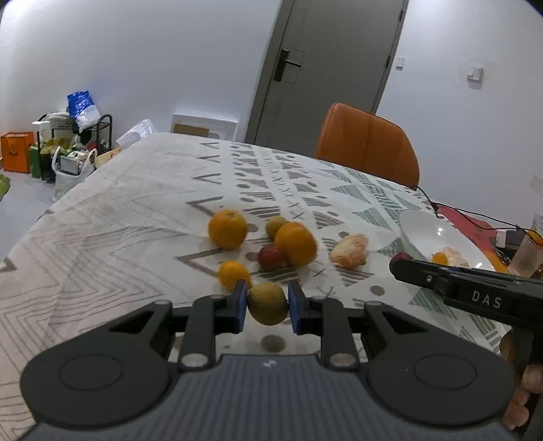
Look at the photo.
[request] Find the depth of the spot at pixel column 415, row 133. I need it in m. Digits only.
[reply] 1.25
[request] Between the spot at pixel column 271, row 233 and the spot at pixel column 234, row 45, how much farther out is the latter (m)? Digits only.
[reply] 1.06
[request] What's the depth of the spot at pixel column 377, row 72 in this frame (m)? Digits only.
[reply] 1.49
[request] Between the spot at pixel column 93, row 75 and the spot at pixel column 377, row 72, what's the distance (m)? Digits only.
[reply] 2.08
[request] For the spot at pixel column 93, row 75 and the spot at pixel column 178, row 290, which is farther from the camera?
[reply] spot at pixel column 93, row 75
